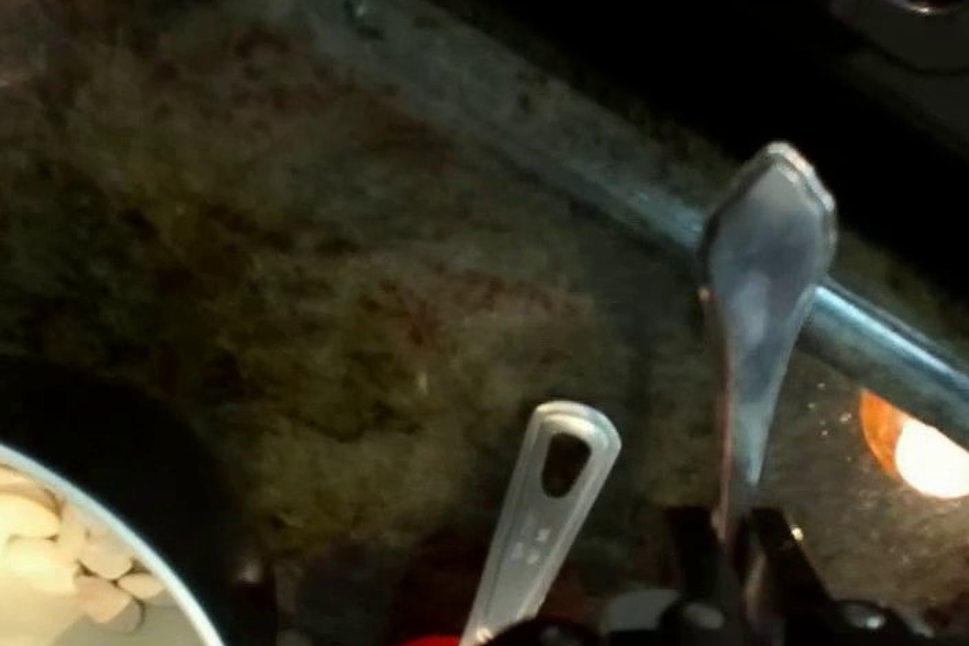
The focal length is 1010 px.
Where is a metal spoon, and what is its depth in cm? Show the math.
Location: (544, 514)
Edge pixels: (499, 521), (570, 547)
Apparent size = sqrt((570 - 499)**2 + (547 - 521)**2) = 76 px
Physical size ~ 1.6 cm
Depth = focal length * physical size / apparent size = 1010 * 1.6 / 76 = 21.3 cm
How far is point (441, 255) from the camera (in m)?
0.206
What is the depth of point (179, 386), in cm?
23.4
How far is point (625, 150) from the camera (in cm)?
19.8
